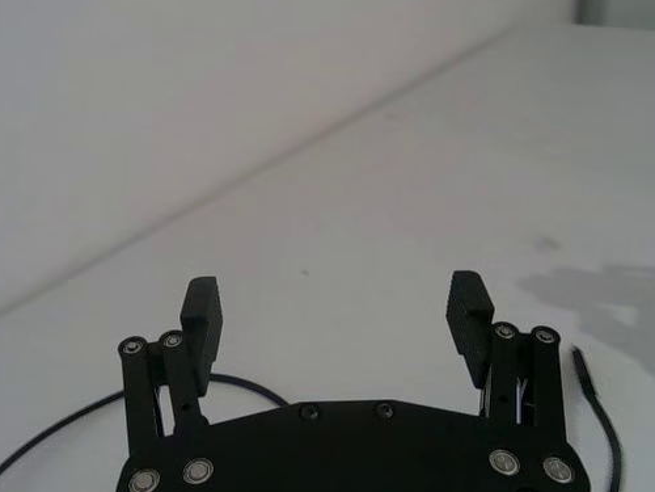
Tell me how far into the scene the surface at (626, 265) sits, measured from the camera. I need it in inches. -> 16.7in
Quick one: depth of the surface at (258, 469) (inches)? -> 4.7in
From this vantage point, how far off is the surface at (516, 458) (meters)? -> 0.119m
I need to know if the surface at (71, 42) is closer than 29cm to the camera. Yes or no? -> no
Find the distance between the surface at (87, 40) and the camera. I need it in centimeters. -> 46.7cm
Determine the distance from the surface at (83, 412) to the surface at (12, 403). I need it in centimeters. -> 6.8cm
